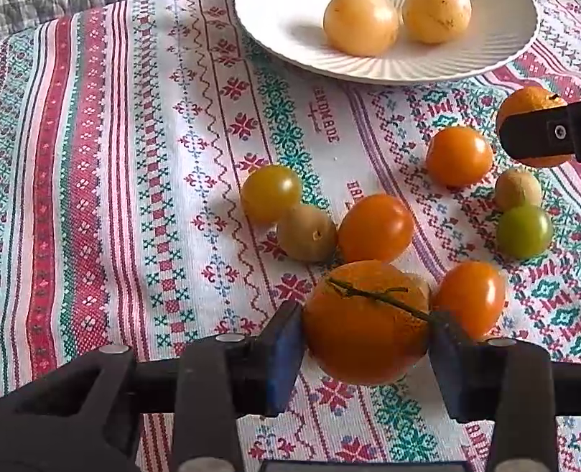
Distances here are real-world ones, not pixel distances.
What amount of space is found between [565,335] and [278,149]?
0.615 feet

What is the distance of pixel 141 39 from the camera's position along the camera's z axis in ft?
1.225

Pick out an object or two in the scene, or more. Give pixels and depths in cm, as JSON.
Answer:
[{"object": "patterned cloth", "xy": [23, 169], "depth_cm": 30.0}, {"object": "green stem", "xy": [380, 297], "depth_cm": 14.0}]

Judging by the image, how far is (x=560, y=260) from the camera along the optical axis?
24.5 cm

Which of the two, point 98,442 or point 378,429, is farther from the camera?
point 378,429

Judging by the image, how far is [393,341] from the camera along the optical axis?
0.445ft

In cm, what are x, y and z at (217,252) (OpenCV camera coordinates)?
(-3.6, 0.8, 26.2)

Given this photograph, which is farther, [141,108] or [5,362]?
[141,108]

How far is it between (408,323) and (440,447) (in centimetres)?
9.6

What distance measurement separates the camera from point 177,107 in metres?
0.321

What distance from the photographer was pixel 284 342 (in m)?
0.125

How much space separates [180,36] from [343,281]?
0.292m

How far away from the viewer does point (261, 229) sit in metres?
0.275

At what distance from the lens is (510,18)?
0.330m

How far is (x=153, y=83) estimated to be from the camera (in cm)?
33.5

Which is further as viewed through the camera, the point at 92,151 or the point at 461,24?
the point at 461,24

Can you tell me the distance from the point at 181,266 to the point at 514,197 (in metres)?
0.171

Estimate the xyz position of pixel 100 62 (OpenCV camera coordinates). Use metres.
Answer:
(-0.143, -0.124, 0.363)
